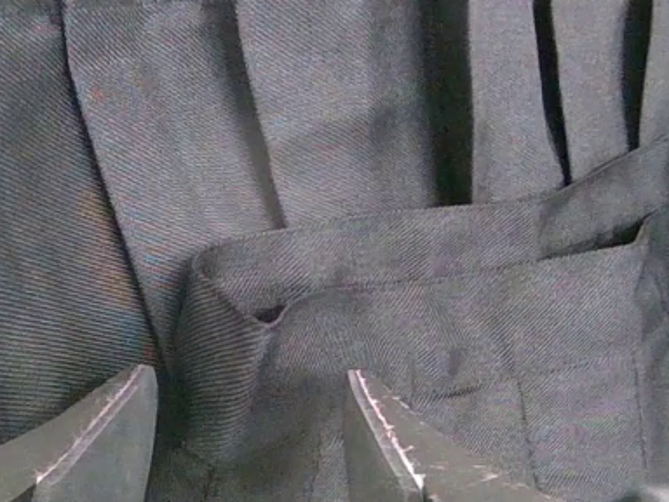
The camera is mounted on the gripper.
**What's the distance from my viewpoint to point (666, 208)? A rough figure will do.**
26cm

**Compute the norm of the vector from point (241, 474) to point (666, 208). A rough figure will do.**
19cm

**Point (553, 100) nearer to the lens than point (241, 474)?**
no

